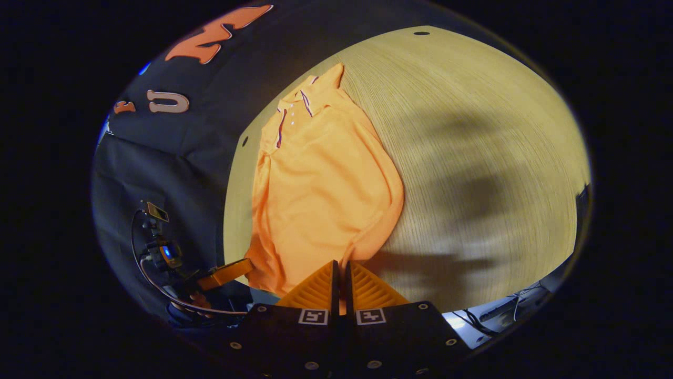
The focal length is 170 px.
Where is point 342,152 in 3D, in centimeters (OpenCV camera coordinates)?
(0.7, -6.3, 21.8)

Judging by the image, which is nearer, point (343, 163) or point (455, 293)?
point (455, 293)

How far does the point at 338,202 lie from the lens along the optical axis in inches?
8.02

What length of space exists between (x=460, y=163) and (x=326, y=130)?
202 mm

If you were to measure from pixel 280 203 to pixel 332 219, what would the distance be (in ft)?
0.381

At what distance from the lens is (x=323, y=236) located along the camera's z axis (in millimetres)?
206

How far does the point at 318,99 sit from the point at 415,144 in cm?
23.6

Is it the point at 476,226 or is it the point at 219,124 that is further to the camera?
the point at 219,124

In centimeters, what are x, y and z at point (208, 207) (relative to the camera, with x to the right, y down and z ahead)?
(-85.9, 9.9, 88.4)

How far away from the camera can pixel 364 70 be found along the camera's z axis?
25.9cm

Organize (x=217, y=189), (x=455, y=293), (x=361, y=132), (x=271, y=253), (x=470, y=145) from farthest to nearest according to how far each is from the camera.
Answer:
(x=217, y=189)
(x=271, y=253)
(x=361, y=132)
(x=470, y=145)
(x=455, y=293)

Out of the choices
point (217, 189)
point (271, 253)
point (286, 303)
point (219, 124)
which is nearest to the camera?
point (286, 303)

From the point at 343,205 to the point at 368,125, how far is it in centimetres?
12.6

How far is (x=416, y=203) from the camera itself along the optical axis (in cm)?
15.3

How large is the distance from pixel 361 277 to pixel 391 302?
38mm

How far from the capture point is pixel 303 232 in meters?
0.227

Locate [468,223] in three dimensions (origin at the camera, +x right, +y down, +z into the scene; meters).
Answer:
(0.118, 0.030, 0.116)

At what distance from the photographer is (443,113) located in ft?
0.488

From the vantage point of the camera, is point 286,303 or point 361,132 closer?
point 286,303

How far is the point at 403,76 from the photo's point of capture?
0.642ft

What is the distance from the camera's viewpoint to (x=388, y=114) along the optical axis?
0.197 metres

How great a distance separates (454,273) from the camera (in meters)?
0.111

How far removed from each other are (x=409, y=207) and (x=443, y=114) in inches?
5.23
